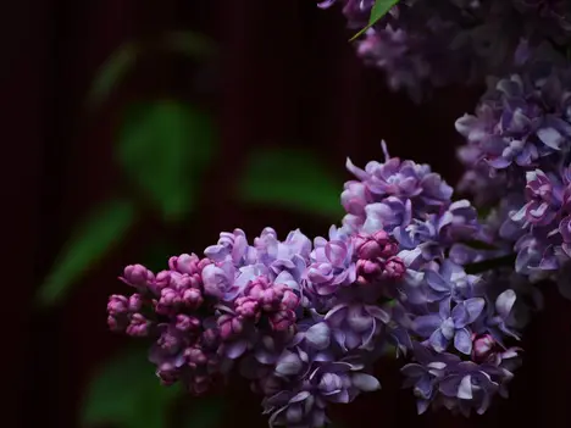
Along its longest axis, the dark purple flower cluster at 332,304 measures 11.7 cm.
Edge to edge, the green leaf at 166,153 spans 5.0 cm.
Width-wise, the dark purple flower cluster at 332,304 comes in at 7.0 cm.
The light purple flower at 450,324 measures 2.1 cm across.
Of the two, the light purple flower at 450,324 and the green leaf at 166,153, the one nearest the camera is the light purple flower.
